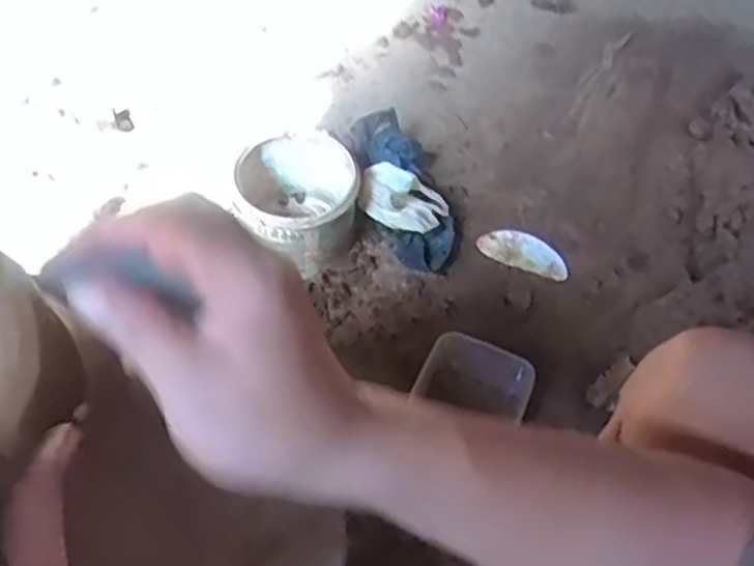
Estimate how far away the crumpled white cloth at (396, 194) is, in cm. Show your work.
Edges: (364, 170), (449, 215)
True size: about 13.8 cm
Size in the image = sqrt((449 - 364)^2 + (215 - 170)^2) = 96 px
Focal length: about 690 px
Distance = focal length * true size / size in the image = 690 * 13.8 / 96 = 99.2 cm
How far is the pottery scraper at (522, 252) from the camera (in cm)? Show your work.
Edges: (475, 242), (568, 271)
True size: about 15.0 cm
Size in the image = sqrt((568 - 475)^2 + (271 - 242)^2) = 97 px
Distance = focal length * true size / size in the image = 690 * 15.0 / 97 = 106.7 cm
